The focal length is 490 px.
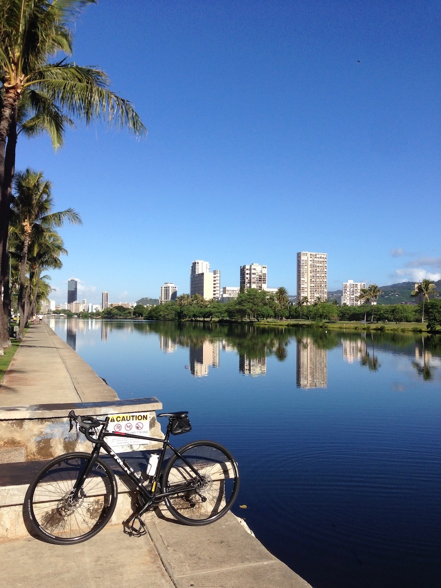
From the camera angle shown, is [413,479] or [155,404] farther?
[413,479]

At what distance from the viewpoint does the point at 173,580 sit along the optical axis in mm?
3801

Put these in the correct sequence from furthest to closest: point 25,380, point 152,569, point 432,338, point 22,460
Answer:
point 432,338 > point 25,380 > point 22,460 > point 152,569

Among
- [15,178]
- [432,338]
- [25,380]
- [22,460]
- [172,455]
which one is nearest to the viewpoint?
[172,455]

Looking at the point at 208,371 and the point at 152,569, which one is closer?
the point at 152,569

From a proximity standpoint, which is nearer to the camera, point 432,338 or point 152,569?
point 152,569

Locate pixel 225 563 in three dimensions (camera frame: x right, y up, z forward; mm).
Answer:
(42, -2261, 4109)

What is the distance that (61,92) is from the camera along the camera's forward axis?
15180 millimetres

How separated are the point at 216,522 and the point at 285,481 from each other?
4.77 m

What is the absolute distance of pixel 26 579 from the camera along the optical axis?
373cm

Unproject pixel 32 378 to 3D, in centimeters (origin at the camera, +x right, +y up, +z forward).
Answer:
(-530, -238, 1381)

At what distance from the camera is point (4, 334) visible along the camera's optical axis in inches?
774

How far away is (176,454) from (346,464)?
6.84 m

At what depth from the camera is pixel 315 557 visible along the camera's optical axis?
663cm

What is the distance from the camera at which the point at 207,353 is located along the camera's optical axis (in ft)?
122

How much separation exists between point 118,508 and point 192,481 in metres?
0.75

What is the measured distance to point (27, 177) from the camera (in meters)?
33.0

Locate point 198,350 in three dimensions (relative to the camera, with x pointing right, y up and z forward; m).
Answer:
(-1.82, -4.64, 40.31)

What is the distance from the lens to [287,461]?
1055cm

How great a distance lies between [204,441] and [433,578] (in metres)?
3.74

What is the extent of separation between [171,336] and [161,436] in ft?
185

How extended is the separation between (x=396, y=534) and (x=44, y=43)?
16135mm

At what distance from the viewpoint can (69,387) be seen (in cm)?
1236
